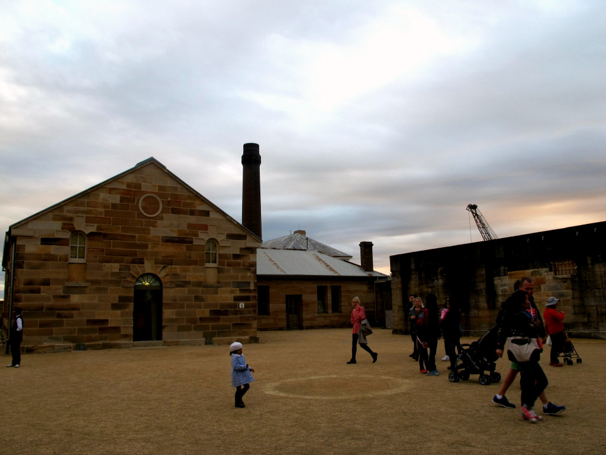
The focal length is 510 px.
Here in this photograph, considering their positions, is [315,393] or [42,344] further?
[42,344]

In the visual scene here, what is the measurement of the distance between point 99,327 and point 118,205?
176 inches

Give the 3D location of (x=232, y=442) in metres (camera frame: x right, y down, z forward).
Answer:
(-0.78, 2.40, 5.66)

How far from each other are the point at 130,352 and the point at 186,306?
122 inches

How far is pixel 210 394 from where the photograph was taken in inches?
347

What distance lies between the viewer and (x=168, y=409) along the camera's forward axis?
754 centimetres

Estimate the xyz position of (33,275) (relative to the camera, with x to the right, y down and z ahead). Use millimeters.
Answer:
(-9109, 1610, 17141)

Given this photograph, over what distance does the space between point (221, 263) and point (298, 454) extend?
15677mm

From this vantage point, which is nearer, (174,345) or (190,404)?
(190,404)

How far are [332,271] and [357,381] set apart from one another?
79.9ft

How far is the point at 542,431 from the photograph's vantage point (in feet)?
18.5

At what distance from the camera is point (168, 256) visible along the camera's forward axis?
19.5 meters

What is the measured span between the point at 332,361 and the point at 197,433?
750cm

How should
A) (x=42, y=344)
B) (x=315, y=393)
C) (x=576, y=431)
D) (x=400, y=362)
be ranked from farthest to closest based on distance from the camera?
(x=42, y=344) → (x=400, y=362) → (x=315, y=393) → (x=576, y=431)

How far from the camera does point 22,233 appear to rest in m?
17.1

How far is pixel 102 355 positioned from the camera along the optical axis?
1603cm

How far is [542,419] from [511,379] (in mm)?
601

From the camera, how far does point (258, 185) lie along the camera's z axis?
122 feet

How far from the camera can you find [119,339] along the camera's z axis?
18344mm

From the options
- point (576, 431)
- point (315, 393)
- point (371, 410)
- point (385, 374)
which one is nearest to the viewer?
point (576, 431)

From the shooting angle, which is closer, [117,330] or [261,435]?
[261,435]

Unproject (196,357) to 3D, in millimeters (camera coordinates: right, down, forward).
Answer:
(-3203, 3895, 15211)

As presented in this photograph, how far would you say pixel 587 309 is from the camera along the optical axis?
17.2 metres
